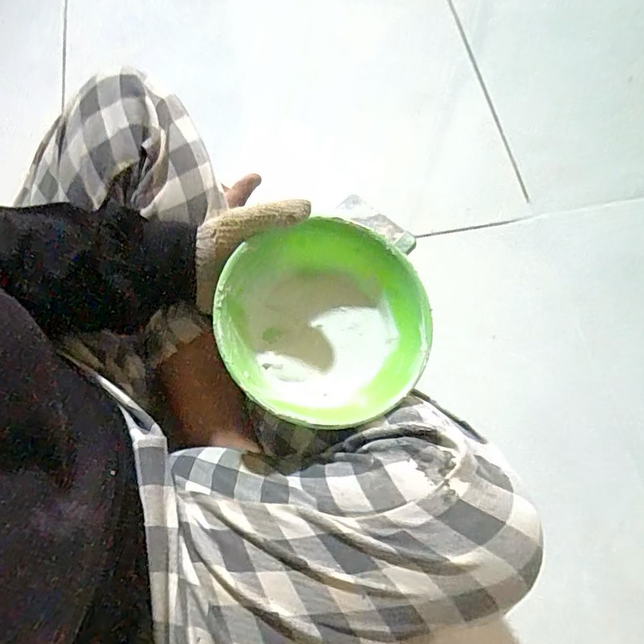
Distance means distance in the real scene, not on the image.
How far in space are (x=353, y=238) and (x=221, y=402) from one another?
200 millimetres

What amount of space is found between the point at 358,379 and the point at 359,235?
0.398 feet

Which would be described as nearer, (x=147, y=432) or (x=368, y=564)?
(x=368, y=564)

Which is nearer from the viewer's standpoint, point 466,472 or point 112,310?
point 466,472

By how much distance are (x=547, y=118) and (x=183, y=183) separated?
631mm

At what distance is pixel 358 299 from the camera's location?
0.432 metres

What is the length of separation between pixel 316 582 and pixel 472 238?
17.93 inches

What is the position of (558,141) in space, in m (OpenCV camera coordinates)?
(0.410, -0.312, 0.833)

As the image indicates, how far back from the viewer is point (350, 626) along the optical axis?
1.008 ft

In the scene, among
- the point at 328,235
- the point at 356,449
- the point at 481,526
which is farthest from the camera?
the point at 328,235

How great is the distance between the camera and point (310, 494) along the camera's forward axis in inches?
13.37

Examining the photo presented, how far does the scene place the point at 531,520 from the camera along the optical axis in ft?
1.043

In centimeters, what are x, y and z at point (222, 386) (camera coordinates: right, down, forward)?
(-9.4, 6.1, 45.7)

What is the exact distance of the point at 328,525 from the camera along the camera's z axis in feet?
1.059

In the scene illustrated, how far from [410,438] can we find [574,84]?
2.174 ft

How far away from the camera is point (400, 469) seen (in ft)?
1.076

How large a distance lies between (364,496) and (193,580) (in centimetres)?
13.2

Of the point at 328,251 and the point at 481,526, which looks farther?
the point at 328,251

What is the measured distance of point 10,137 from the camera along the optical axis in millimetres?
986

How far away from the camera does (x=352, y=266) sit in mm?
421

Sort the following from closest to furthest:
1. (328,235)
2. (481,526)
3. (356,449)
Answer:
1. (481,526)
2. (356,449)
3. (328,235)

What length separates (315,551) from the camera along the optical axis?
31.9cm

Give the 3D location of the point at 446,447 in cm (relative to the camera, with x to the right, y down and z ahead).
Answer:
(8.6, 8.7, 33.2)
